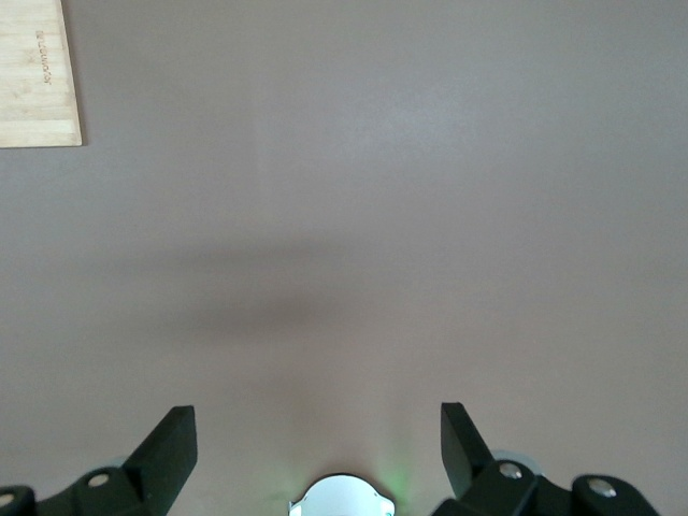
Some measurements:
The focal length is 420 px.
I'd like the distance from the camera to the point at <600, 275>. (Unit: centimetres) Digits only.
66.2
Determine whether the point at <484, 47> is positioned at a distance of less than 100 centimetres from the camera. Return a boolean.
True
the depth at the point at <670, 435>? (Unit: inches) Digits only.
28.4
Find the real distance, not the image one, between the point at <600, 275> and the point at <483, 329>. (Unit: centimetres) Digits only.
20.4
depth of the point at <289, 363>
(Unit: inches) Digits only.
27.4
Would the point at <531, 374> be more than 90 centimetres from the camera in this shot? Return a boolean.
False
